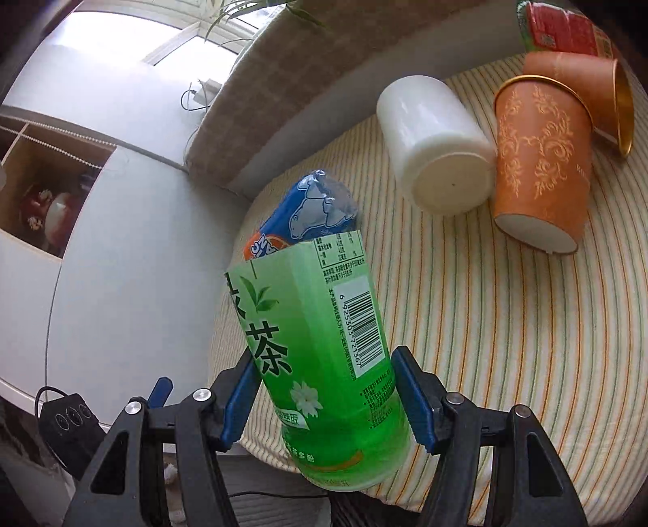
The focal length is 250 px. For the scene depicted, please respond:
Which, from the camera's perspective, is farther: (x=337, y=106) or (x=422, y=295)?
(x=337, y=106)

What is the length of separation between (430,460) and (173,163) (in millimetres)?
699

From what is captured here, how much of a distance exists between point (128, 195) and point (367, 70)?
534 mm

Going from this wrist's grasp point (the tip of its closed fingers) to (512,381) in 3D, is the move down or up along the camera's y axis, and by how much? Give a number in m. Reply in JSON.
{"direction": "down", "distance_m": 0.019}

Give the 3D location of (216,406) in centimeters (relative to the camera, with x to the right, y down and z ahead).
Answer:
(-3.7, 4.2, 7.2)

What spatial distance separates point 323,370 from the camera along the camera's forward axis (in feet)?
0.261

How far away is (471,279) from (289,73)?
13.98 inches

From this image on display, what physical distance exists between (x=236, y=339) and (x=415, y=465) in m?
0.317

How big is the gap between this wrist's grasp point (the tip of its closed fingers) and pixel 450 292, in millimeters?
89

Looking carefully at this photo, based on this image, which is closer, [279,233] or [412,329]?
[412,329]

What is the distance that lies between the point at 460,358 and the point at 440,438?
8.4cm

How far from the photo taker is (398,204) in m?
0.207

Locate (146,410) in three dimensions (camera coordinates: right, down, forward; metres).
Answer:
(-0.064, 0.046, 0.063)

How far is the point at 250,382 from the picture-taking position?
0.301 ft

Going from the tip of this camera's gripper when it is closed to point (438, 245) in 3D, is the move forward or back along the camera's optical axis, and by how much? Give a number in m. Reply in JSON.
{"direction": "forward", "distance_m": 0.037}

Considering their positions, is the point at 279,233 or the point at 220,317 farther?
the point at 220,317

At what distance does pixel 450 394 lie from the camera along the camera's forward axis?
0.074 m

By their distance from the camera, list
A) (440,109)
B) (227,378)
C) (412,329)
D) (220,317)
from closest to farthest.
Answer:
(227,378) → (440,109) → (412,329) → (220,317)

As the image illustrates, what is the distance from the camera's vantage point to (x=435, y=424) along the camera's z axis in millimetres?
66

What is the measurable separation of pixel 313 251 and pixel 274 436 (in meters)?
0.247

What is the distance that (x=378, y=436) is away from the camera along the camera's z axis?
87 millimetres

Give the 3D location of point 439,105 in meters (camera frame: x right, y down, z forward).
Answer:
(0.071, -0.110, 0.115)

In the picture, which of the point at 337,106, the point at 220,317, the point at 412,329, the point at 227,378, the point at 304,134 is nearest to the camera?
the point at 227,378

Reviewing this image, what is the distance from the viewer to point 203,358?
19.19 inches

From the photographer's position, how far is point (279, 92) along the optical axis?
0.300 m

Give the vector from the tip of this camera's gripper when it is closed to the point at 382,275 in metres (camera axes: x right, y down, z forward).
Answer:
(0.044, -0.041, 0.069)

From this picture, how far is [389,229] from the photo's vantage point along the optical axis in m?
0.206
